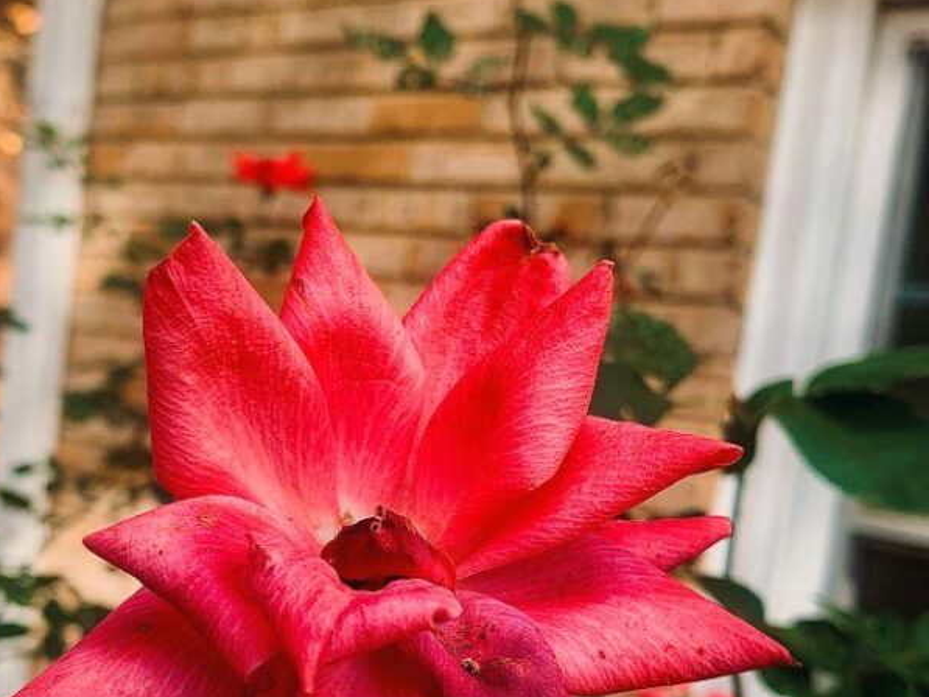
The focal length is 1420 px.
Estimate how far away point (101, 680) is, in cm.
15.6
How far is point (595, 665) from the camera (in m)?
0.16
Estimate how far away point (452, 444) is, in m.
0.18
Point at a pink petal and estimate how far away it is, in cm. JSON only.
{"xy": [626, 621], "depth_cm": 16.3}
